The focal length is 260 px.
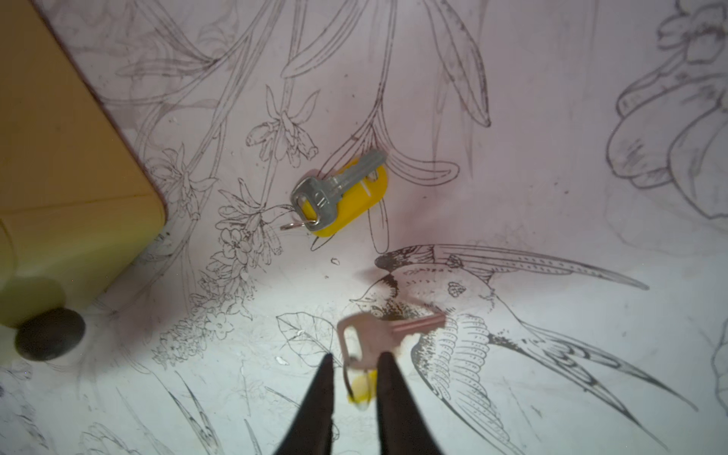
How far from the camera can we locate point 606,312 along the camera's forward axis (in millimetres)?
108

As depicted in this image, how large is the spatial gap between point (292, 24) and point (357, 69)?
0.04 m

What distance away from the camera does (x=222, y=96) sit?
13.4 centimetres

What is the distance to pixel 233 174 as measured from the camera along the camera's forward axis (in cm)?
14.2

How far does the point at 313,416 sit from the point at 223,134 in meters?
0.13

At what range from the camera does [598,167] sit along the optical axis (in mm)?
98

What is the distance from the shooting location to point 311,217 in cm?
13.3

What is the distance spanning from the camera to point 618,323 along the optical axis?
0.11m

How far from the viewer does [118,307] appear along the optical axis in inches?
7.61

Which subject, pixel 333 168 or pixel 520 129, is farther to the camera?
pixel 333 168

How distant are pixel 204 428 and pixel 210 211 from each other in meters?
0.16

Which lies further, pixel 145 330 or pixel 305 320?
pixel 145 330

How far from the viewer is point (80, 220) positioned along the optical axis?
0.12m

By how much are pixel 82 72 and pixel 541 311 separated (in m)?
0.28

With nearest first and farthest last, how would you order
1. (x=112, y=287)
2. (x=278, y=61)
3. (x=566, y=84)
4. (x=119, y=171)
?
(x=566, y=84) < (x=278, y=61) < (x=119, y=171) < (x=112, y=287)

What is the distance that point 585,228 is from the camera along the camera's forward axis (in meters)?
0.10

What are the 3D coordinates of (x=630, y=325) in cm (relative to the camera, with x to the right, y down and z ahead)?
(11.4, 4.0, 10.7)

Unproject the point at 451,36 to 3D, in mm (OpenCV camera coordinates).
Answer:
(37, -70, 102)

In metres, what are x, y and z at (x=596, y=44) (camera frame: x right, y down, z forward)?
(0.085, -0.060, 0.091)

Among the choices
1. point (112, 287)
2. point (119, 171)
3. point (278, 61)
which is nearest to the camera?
point (278, 61)

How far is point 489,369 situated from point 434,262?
0.189 ft

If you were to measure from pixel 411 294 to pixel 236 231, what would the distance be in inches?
4.12

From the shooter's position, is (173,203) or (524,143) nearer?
(524,143)
